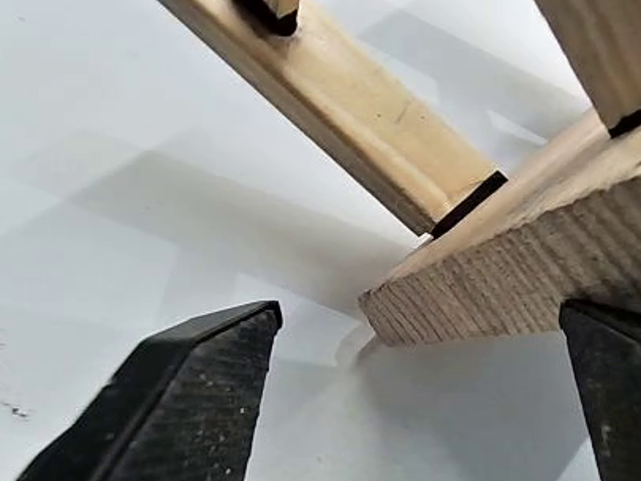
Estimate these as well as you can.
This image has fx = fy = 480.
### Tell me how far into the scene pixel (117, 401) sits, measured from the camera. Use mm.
Roughly 65 mm from the viewpoint.

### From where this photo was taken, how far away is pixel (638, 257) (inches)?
The depth is 2.8 in.

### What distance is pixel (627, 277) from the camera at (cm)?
The depth is 7.4 cm.

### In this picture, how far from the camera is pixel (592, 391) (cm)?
Its depth is about 7.3 cm.

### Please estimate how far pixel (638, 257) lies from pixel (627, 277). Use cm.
That's roughly 0.5 cm.

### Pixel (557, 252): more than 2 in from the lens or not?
yes

